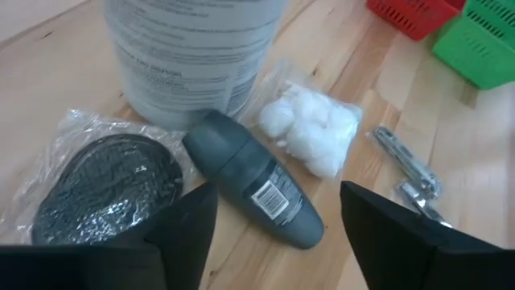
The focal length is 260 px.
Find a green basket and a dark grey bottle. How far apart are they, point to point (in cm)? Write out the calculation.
Green basket: pixel (475, 44), depth: about 31.0 cm
Dark grey bottle: pixel (235, 162), depth: about 16.1 cm
Gap in the image plane: about 30.5 cm
Depth gap = 31.0 - 16.1 = 14.9 cm
Straight-line distance = sqrt(gap in the image plane^2 + depth gap^2) = sqrt(30.5^2 + 14.9^2) = 33.9 cm
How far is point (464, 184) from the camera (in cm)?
26.2
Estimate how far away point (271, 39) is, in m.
0.156
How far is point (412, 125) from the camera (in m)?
0.279
